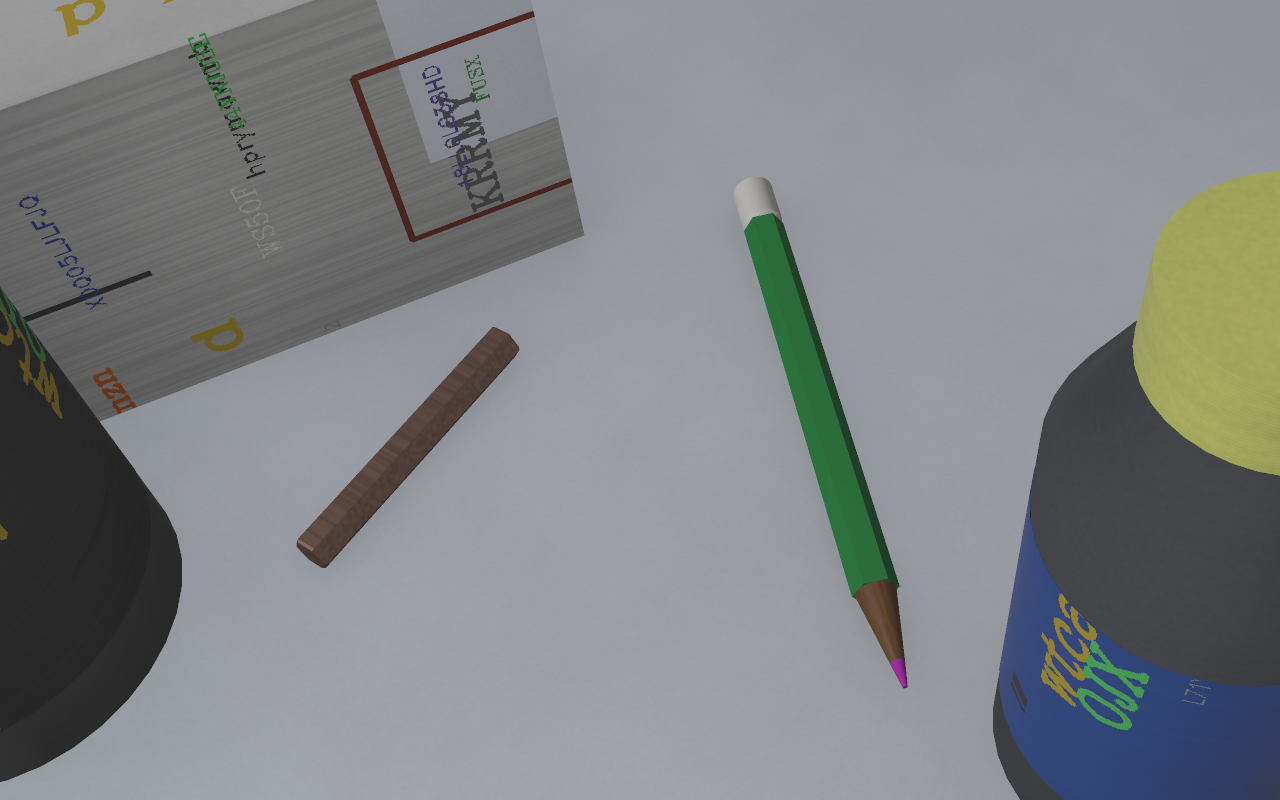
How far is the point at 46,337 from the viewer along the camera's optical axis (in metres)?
0.27

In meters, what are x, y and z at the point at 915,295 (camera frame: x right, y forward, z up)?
(0.056, 0.286, 0.021)

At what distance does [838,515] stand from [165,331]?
0.452 ft

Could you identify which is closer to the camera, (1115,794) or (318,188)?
(1115,794)

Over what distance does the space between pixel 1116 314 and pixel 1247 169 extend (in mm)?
49

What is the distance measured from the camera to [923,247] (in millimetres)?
294

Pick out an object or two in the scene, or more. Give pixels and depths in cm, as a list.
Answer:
- pencil (823, 420): 26.1 cm

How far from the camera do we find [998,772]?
226mm

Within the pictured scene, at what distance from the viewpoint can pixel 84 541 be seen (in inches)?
9.15

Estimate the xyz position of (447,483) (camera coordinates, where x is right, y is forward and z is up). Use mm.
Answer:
(-37, 273, -16)

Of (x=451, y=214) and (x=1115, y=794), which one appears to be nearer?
(x=1115, y=794)

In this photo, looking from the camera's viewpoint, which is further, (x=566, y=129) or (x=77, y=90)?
(x=566, y=129)

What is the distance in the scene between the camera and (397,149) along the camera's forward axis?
0.888 ft

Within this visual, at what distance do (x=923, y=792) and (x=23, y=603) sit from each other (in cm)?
14.6

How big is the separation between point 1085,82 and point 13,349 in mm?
229

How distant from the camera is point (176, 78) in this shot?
24.2 centimetres

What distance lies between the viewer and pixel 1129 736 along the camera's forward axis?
181mm

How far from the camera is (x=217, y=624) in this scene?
26.1cm
